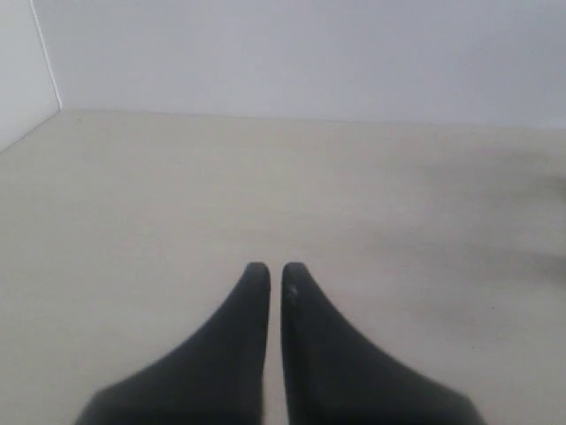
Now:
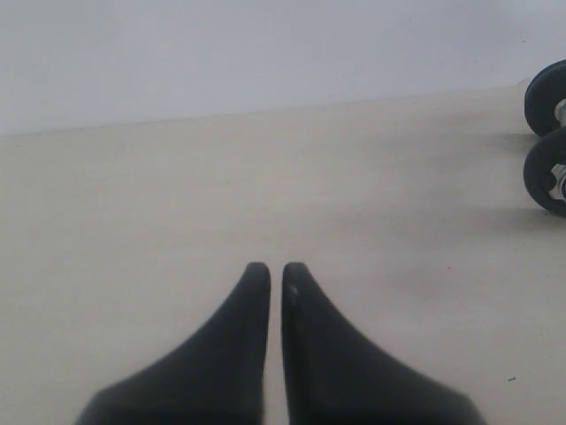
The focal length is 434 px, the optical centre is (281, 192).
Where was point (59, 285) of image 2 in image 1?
[103, 258]
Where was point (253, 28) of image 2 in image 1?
[319, 36]
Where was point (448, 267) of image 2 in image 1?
[491, 306]
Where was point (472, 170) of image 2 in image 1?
[526, 209]
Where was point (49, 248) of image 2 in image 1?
[98, 221]
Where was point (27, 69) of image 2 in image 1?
[98, 47]
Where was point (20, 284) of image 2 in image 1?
[67, 251]
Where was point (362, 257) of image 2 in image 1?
[401, 280]
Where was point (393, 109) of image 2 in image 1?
[448, 135]
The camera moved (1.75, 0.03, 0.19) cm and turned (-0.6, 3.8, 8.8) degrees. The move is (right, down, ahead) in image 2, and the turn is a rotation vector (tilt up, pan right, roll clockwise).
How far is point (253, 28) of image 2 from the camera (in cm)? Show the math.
In image 1: (319, 36)
Lens distortion: small
With the camera's turn undone = (319, 36) rotated by (0.6, -3.8, -8.8) degrees = (266, 29)
Shift in x = 266 - 253 = 13 px
Pixels from centre = 266 - 281 = -15 px
Depth = (focal length * move right - pixels from centre * move ahead) / shift = (434 * 1.75 - (-15) * 0.19) / 13 = (759.5 - (-2.85)) / 13 = 762.35 / 13 = 58.6 cm
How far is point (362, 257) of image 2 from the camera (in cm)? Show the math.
In image 1: (401, 280)
Lens distortion: small
With the camera's turn undone = (401, 280) rotated by (0.6, -3.8, -8.8) degrees = (382, 257)
Shift in x = 382 - 362 = 20 px
Pixels from centre = 382 - 281 = 101 px
Depth = (focal length * move right - pixels from centre * move ahead) / shift = (434 * 1.75 - 101 * 0.19) / 20 = (759.5 - 19.19) / 20 = 740.31 / 20 = 37.0 cm
